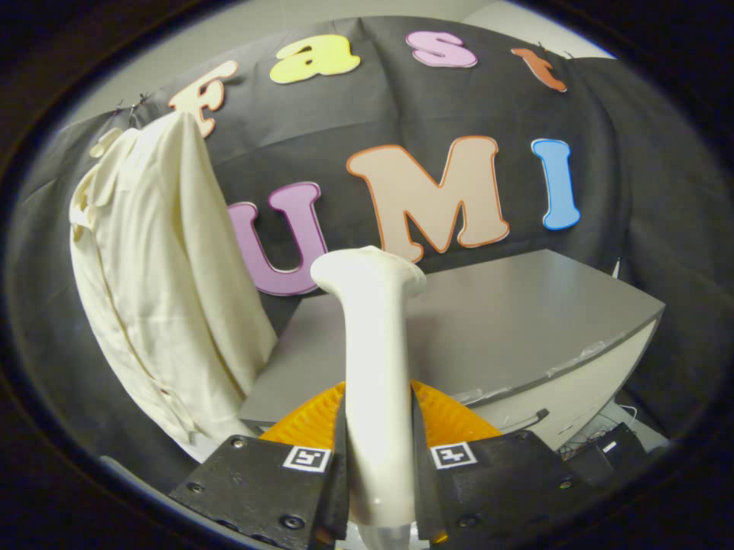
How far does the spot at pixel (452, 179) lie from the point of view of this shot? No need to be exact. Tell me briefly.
Depth: 527 millimetres.

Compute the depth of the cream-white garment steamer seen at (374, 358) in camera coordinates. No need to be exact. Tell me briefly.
I'd estimate 132 millimetres.

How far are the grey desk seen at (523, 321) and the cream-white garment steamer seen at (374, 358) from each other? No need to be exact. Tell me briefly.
It comes to 214 millimetres.

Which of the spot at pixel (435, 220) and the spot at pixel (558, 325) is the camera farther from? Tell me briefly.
That would be the spot at pixel (435, 220).

